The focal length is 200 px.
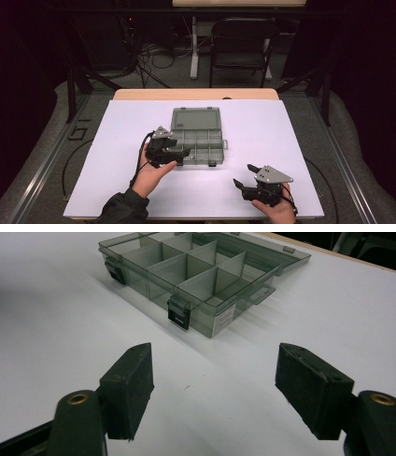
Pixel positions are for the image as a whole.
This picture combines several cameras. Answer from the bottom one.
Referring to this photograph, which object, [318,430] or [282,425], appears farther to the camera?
[282,425]

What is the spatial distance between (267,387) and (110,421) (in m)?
0.14

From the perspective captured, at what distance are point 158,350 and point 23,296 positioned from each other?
18.8 centimetres

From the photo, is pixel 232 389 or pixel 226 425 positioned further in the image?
pixel 232 389

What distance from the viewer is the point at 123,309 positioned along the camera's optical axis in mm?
233

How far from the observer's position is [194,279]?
21.3cm

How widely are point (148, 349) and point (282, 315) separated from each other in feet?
0.65

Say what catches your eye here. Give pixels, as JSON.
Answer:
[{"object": "box", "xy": [187, 274]}]

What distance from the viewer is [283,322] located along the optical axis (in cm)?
23.3

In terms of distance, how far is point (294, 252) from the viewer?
1.159 ft

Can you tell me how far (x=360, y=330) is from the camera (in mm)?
230

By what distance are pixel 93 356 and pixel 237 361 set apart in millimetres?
132

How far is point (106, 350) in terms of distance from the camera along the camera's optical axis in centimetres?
18.9

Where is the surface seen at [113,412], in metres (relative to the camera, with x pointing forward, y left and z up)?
(0.068, 0.028, -0.023)

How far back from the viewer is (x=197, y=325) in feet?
0.68

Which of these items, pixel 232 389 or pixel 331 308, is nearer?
pixel 232 389

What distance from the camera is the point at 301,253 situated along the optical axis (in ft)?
1.14

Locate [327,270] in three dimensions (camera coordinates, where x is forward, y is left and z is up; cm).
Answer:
(33.1, -21.3, 12.0)
